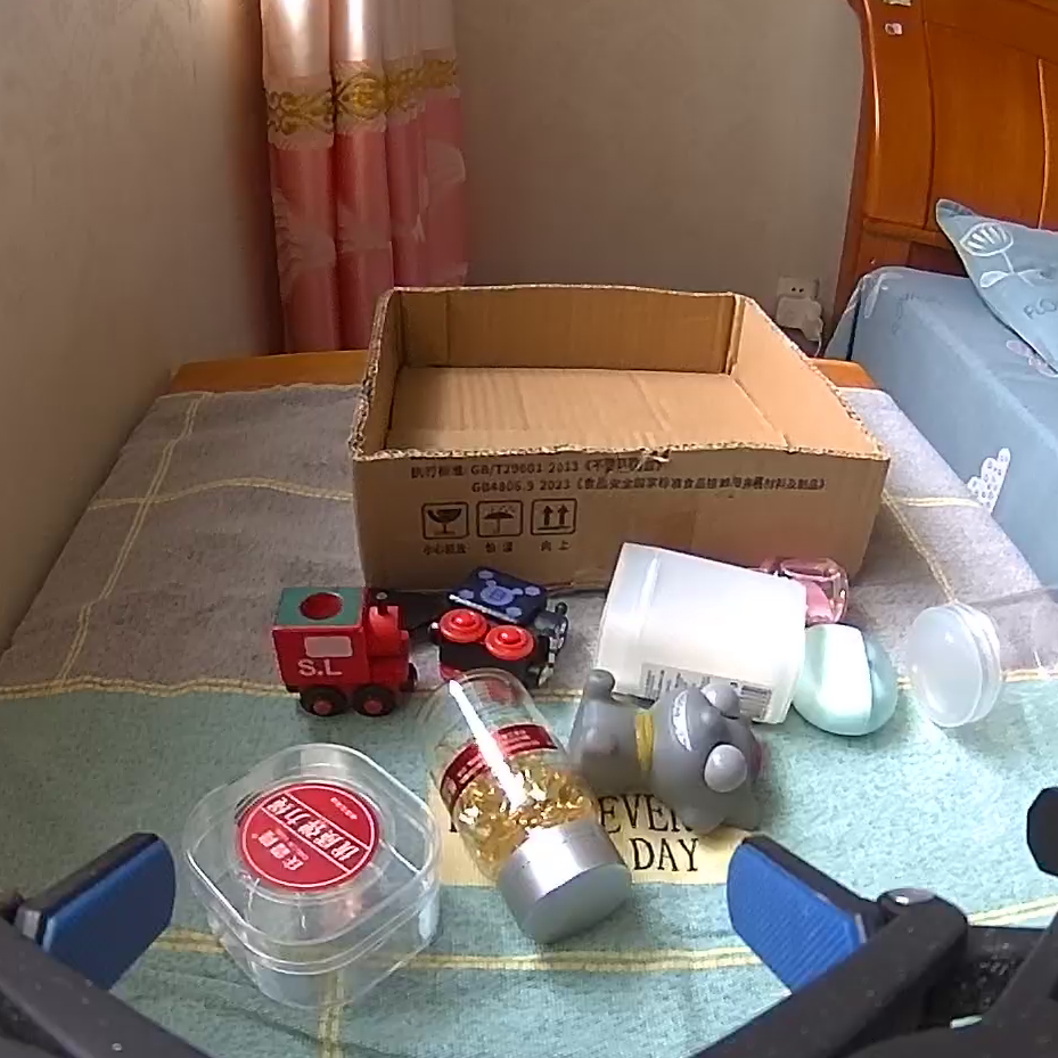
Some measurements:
[request] dist the grey toy located at (692, 753) to the white bottle located at (680, 620)?
[reply] Just about 65 millimeters.
[request] the depth at the round red label located at (301, 835)?
[reply] Depth: 257 millimeters.
[request] The round red label located at (301, 835) width?
[reply] Probably around 45 millimeters.
